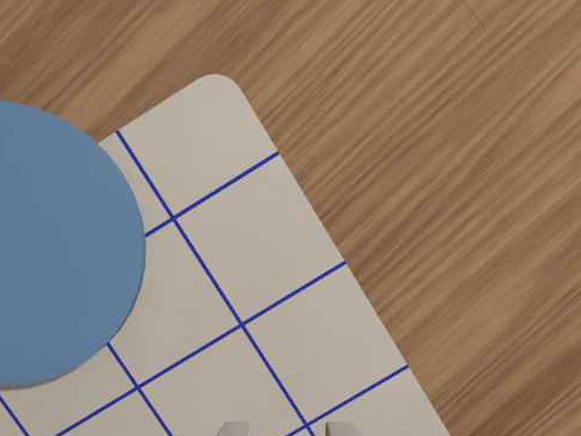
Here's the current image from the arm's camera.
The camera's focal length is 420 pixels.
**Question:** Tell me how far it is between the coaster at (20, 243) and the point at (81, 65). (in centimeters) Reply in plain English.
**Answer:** Straight-line distance, the coaster at (20, 243) to the point at (81, 65): 6.6 centimetres.

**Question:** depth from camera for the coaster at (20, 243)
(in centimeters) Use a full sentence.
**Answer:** The camera's distance to the coaster at (20, 243) comes out to 14.8 centimetres.

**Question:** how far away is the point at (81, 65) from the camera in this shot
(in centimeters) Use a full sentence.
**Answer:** The point at (81, 65) lies at roughly 15.1 centimetres from the camera.

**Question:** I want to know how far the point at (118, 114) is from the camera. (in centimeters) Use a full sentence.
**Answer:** From where the picture was taken, the point at (118, 114) is about 15.1 centimetres away.

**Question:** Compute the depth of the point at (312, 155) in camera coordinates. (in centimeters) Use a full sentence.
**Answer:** The distance from the camera to the point at (312, 155) is 15.2 centimetres.

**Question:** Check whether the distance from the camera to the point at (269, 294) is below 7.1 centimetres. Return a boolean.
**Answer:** false

